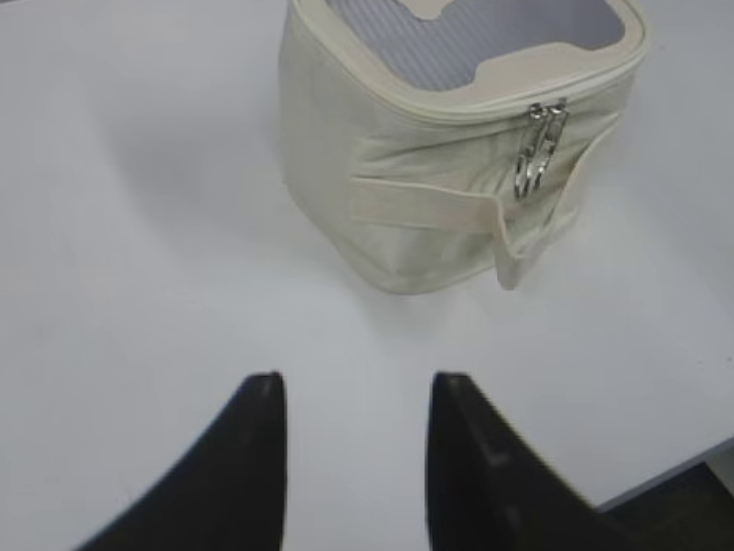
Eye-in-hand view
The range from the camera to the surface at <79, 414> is 40 centimetres.
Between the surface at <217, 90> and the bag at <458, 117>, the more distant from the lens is the surface at <217, 90>.
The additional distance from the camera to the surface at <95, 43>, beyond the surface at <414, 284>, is 16 centimetres.
